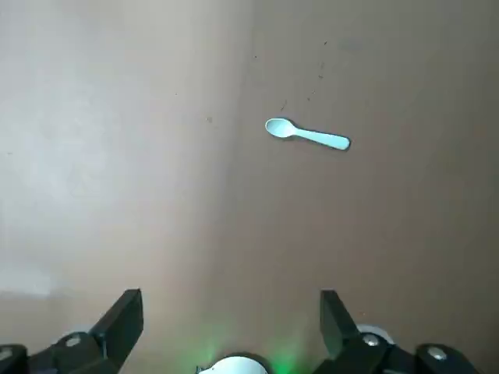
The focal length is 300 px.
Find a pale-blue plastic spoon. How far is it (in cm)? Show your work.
Position in the image: (306, 135)
Opposite edges: (265, 123), (349, 147)
Size in the image = sqrt((349 - 265)^2 + (147 - 123)^2) = 87 px
True size: about 16.2 cm
Distance = focal length * true size / size in the image = 300 * 16.2 / 87 = 55.9 cm
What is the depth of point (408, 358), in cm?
9.4
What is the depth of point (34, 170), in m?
0.582
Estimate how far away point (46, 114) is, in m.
0.555
